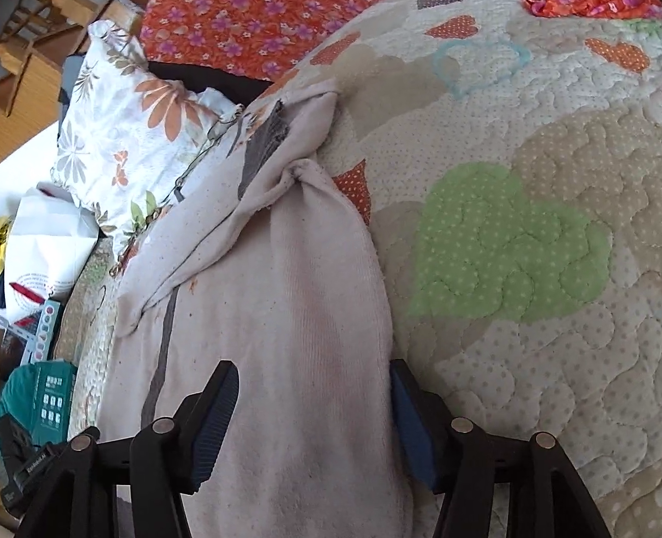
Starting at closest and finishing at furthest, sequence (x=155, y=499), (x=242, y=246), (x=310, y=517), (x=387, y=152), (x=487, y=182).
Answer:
(x=155, y=499) → (x=310, y=517) → (x=487, y=182) → (x=387, y=152) → (x=242, y=246)

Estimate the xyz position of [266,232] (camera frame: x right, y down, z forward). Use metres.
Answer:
(-0.046, -0.026, 0.212)

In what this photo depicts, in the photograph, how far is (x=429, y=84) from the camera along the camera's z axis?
0.658 ft

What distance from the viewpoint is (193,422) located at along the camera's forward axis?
72mm

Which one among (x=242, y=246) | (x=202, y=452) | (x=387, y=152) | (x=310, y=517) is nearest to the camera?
(x=202, y=452)

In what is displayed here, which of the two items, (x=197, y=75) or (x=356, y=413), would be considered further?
(x=197, y=75)

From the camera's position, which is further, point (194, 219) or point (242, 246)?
point (194, 219)

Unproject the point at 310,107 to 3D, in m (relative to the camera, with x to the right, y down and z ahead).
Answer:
(-0.016, -0.142, 0.236)

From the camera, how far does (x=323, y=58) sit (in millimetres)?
344

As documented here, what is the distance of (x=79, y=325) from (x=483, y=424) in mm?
923

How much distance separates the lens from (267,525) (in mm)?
98

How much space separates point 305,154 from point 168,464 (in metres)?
0.213

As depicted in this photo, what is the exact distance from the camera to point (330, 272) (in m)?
0.155

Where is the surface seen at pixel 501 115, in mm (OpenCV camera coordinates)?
(106, -95, 146)

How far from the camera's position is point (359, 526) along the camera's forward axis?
83 millimetres

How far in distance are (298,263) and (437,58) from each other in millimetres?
223

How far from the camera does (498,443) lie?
0.066m

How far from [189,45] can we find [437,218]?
565mm

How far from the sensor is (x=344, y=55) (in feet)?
1.005

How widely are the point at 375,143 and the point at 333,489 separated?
0.210 m

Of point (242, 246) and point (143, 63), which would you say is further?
point (143, 63)

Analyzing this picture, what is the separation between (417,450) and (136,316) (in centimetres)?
37.0

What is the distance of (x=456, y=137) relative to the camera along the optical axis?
0.529ft
